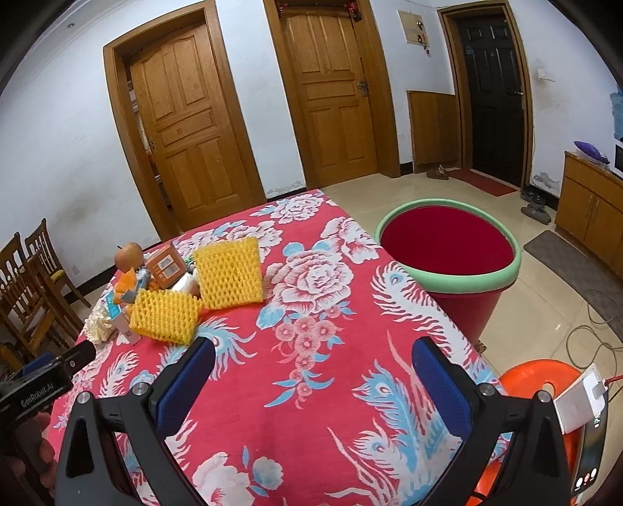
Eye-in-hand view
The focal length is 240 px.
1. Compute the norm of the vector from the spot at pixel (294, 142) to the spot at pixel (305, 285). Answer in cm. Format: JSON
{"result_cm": 177.7}
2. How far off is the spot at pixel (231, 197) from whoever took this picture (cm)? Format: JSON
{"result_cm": 200.7}
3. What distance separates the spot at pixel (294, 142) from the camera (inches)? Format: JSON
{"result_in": 67.4}
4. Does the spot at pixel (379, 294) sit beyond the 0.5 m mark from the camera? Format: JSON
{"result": false}
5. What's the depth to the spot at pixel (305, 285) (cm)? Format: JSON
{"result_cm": 27.5}
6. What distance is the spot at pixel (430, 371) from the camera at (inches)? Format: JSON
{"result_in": 3.5}
